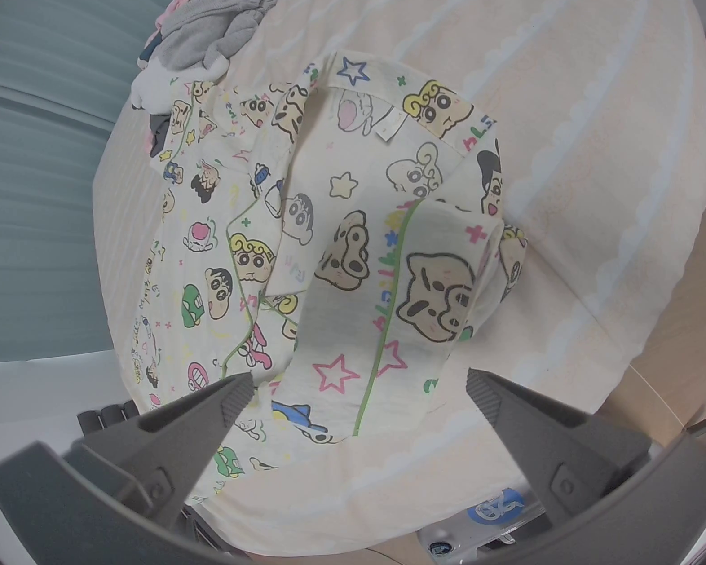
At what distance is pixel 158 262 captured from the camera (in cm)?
27.7

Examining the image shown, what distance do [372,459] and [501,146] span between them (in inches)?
9.55

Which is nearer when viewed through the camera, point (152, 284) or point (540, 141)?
point (540, 141)

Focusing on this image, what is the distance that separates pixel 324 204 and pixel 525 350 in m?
0.171

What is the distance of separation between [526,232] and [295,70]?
0.268 metres

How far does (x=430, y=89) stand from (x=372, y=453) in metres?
0.259

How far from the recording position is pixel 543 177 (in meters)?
0.112

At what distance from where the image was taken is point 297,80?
0.454 feet

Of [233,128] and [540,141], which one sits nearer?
[540,141]

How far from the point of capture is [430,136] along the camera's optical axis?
0.429 ft

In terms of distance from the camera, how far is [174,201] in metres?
0.240

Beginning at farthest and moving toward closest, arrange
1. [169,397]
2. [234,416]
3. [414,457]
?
[169,397]
[414,457]
[234,416]

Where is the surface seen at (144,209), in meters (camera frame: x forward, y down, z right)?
(0.321, -0.124, -0.382)

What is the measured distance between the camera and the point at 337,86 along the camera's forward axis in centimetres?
15.3

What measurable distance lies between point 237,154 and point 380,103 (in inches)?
5.66

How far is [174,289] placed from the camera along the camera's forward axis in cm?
24.4

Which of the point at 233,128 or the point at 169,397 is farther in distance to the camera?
the point at 169,397

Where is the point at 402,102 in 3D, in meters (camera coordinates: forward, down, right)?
(0.134, -0.126, 0.035)

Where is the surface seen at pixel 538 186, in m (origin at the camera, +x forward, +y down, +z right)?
(0.114, -0.057, 0.117)

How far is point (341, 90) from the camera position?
0.156 m

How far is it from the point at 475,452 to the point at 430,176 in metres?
0.193

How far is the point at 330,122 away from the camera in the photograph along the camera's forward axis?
169 mm

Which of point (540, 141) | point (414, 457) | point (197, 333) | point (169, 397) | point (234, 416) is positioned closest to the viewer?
point (234, 416)
